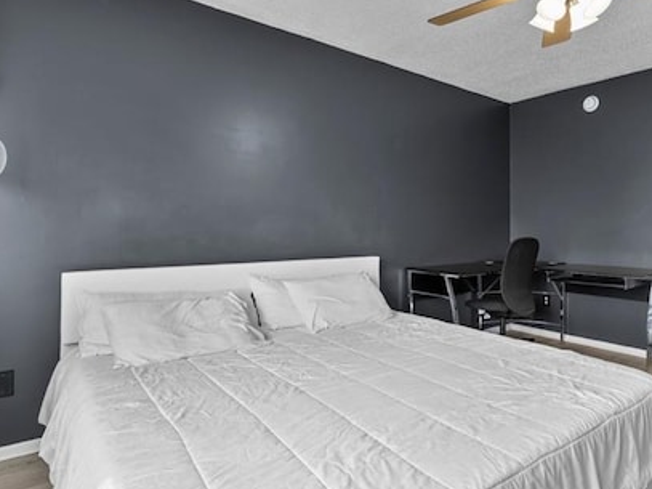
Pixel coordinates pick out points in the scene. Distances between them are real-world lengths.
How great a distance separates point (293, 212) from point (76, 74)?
1.53 m

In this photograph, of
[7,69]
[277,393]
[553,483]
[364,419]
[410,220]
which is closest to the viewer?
[553,483]

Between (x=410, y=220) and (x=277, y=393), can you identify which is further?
(x=410, y=220)

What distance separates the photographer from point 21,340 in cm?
251

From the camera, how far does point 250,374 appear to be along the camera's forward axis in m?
1.98

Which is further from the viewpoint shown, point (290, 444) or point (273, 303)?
point (273, 303)

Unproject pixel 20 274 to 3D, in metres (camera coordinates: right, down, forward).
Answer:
(-1.56, 0.15, 2.49)

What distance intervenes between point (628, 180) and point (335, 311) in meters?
3.15

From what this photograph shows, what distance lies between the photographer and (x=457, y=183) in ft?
14.1

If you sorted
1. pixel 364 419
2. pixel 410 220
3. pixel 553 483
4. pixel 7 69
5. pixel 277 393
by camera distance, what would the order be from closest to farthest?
1. pixel 553 483
2. pixel 364 419
3. pixel 277 393
4. pixel 7 69
5. pixel 410 220

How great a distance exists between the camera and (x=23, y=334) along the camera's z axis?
2512mm

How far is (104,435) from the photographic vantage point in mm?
1436

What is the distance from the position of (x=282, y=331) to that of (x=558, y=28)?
90.5 inches

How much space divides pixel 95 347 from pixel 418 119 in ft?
10.2

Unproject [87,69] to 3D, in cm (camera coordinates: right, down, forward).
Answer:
(-132, -99, 261)

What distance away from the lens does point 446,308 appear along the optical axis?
164 inches

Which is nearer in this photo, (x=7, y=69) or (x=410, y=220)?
(x=7, y=69)

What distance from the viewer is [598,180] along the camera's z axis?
4039 millimetres

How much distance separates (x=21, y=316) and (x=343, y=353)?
1689 millimetres

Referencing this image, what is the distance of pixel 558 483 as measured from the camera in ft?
4.00

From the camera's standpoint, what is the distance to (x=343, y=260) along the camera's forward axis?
137 inches

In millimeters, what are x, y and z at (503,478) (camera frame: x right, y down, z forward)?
(470, 608, 1117)

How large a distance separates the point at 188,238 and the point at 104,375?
1091 mm
